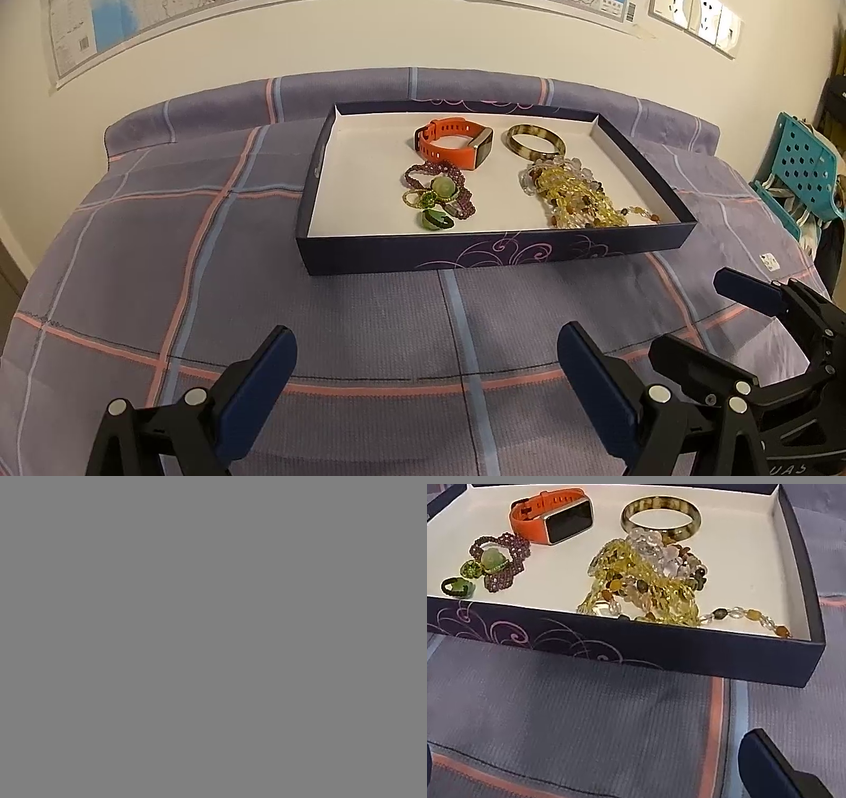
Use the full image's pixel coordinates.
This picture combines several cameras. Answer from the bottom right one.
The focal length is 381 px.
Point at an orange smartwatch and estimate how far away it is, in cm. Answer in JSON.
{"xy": [553, 516], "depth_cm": 26.4}
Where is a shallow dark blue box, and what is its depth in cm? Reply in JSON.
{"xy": [581, 640], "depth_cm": 18.5}
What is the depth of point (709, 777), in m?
0.14
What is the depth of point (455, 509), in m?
0.34
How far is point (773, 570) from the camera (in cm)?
22.9
